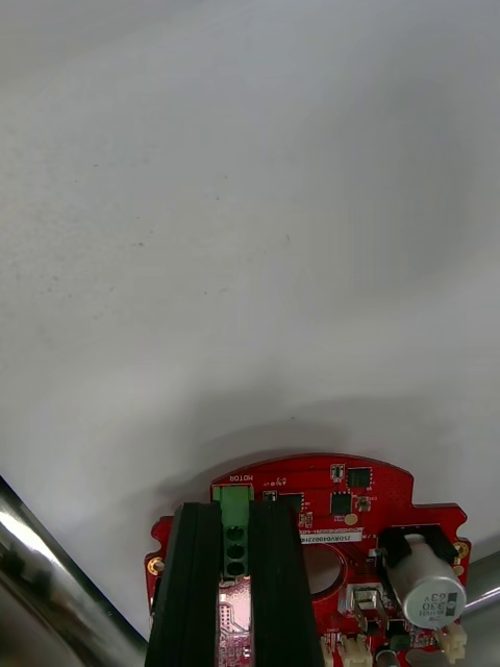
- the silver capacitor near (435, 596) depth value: 106 mm
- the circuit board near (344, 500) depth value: 113 mm
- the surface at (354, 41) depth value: 80 mm
